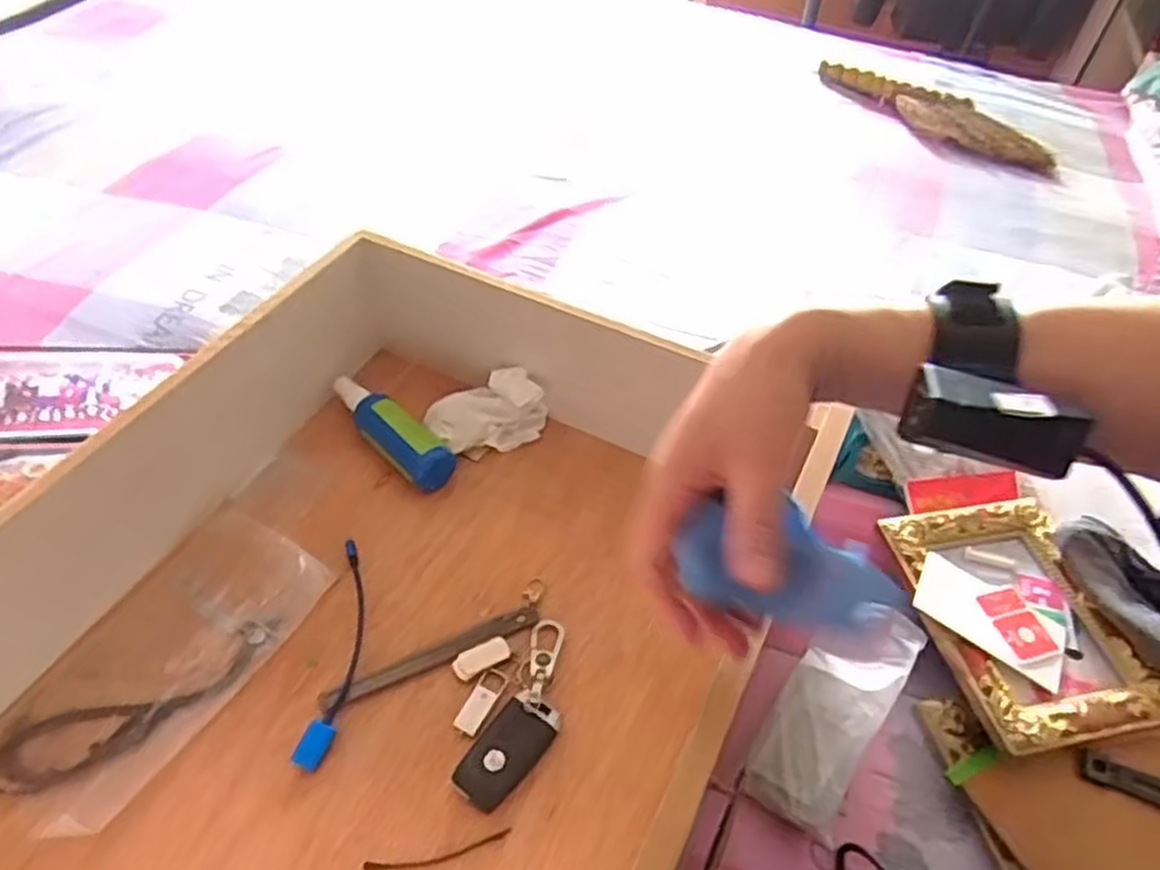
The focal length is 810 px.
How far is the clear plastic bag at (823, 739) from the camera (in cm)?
53.7
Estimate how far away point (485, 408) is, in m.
0.63
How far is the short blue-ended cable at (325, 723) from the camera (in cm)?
53.0
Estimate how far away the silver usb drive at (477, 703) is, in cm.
51.0
